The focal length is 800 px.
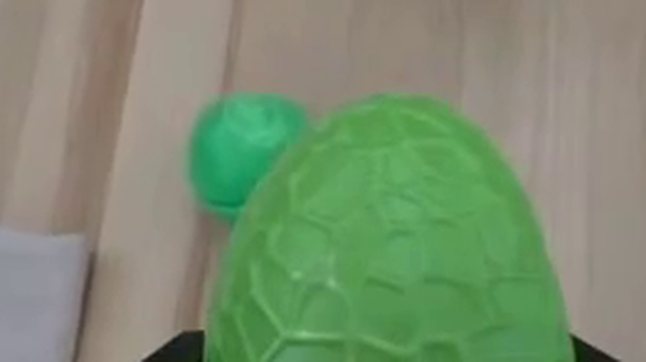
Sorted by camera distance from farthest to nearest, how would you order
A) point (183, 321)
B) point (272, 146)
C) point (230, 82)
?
point (230, 82)
point (183, 321)
point (272, 146)

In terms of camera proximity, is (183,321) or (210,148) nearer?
(210,148)

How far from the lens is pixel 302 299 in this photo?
0.08m

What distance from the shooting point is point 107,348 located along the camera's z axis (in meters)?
0.30

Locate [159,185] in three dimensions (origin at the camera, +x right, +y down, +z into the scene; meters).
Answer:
(-0.067, 0.002, 0.322)

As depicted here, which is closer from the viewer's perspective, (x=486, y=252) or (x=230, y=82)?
(x=486, y=252)

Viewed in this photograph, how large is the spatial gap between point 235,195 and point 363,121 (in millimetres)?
192

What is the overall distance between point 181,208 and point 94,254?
40 mm

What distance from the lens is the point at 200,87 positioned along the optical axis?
0.33 metres

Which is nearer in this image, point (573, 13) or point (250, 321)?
point (250, 321)

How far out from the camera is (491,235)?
77 mm

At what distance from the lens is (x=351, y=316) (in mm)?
74

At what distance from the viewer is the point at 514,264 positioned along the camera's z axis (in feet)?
0.25

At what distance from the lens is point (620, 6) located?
314mm

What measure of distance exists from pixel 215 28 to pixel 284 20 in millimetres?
30

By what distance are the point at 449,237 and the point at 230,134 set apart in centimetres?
20.4

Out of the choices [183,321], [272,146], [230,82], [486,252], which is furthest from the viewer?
[230,82]

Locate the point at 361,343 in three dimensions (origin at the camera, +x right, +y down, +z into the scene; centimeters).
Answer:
(0.3, 1.5, 7.3)

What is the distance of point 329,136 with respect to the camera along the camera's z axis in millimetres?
86

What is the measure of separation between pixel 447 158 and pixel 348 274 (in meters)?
0.02

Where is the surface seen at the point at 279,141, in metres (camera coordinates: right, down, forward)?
(-0.015, -0.013, 0.273)

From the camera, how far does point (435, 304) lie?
0.240ft
